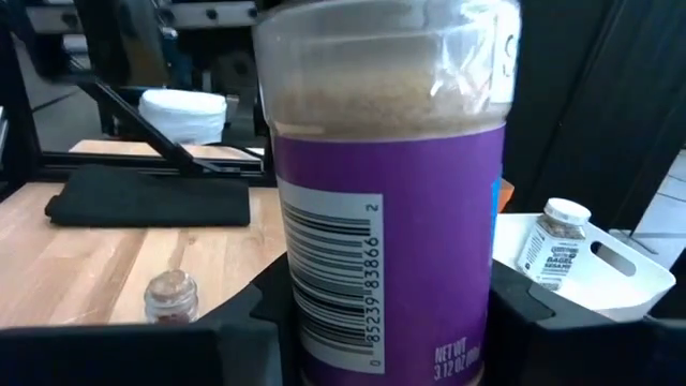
Between point (576,127) and point (102,226), the object deeper in the scene is point (576,127).
From the camera's viewpoint, the farther of point (42,30) and point (536,75) is point (536,75).
Between point (367,342) and point (8,198), the one more in the foreground is point (367,342).
Looking through the camera, point (460,272) is about 6.3 centimeters away.
From point (102,226) to point (536,75) it is 136.6 centimeters.
